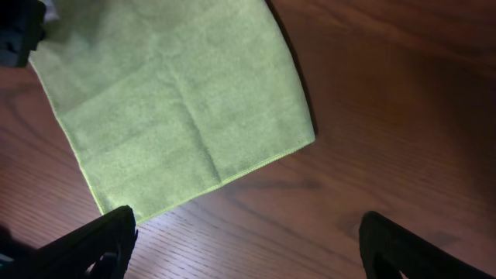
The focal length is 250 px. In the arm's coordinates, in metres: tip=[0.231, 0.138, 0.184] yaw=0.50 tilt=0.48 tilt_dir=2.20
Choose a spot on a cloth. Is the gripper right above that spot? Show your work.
Cloth: pixel (167, 74)
Where the gripper would land: (257, 177)
Gap right in the picture ≈ -0.108 m
Gap up in the picture ≈ 0.122 m
Picture right, in the arm's axes = (cos(yaw), sin(yaw)) = (cos(0.50), sin(0.50)) = (0.878, 0.479)
Picture up, in the arm's axes = (-sin(yaw), cos(yaw)) = (-0.479, 0.878)
Move = gap right × picture right + gap up × picture up = -0.108 × (0.878, 0.479) + 0.122 × (-0.479, 0.878) = (-0.153, 0.055) m
New position = tip + move = (0.231, 0.138) + (-0.153, 0.055) = (0.078, 0.193) m
Length of the move = √((-0.153)² + 0.055²) = 0.163 m
Lined up (within 0.02 m)? 0.163 ≥ 0.02, so no
